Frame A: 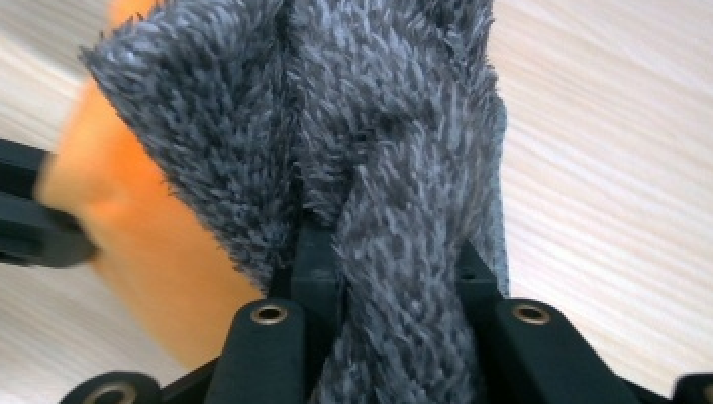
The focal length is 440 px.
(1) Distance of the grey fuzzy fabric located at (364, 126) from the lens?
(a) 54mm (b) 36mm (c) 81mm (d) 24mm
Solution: c
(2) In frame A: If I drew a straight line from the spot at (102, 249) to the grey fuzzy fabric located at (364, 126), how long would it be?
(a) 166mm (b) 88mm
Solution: b
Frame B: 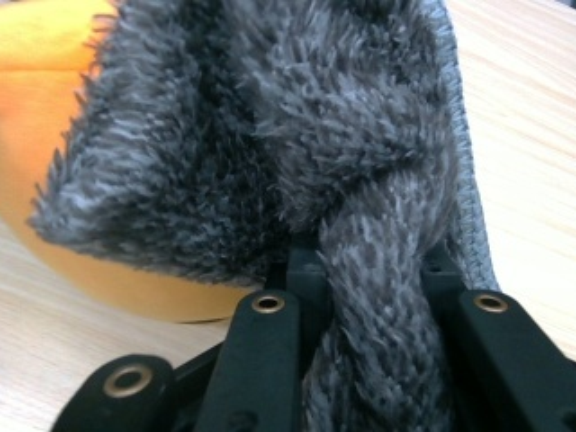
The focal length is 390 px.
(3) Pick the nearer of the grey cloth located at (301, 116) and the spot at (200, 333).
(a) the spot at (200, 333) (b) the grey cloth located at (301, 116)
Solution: b
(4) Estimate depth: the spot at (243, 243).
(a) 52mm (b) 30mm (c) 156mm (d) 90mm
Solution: d
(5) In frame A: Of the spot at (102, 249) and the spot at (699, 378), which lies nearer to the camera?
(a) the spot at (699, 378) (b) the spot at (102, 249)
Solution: a
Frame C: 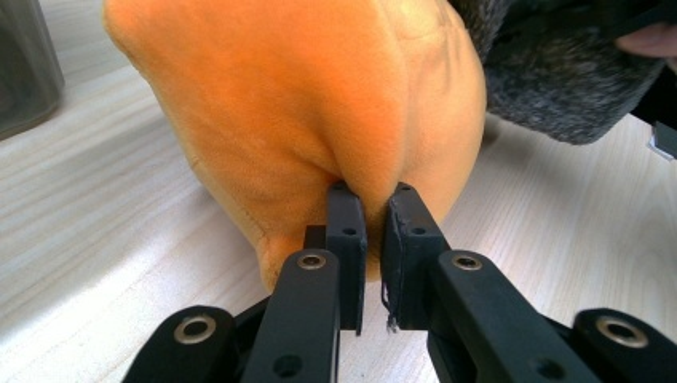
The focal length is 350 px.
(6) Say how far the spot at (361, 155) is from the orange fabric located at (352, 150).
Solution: 3mm.
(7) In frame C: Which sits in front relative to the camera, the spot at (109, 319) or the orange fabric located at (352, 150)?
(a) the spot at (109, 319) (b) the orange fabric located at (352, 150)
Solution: b
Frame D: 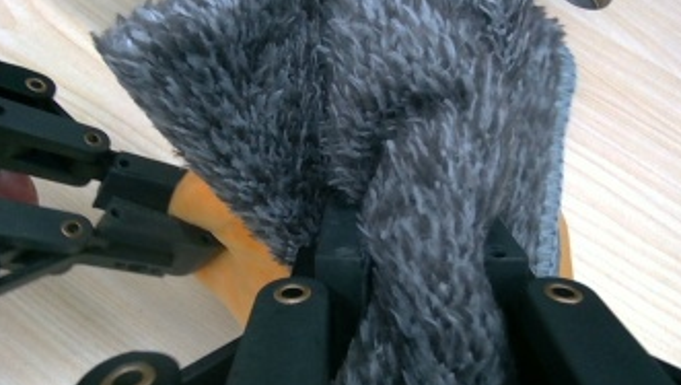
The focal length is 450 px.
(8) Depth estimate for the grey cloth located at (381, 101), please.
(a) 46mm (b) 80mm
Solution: b
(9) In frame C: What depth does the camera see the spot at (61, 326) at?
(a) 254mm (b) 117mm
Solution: b
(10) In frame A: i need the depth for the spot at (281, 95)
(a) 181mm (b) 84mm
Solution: b
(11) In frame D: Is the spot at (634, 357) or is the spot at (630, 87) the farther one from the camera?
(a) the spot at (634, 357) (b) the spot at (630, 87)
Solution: b
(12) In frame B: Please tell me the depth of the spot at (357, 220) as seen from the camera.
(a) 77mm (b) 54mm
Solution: a
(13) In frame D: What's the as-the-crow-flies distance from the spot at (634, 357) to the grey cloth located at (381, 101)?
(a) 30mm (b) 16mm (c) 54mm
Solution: c
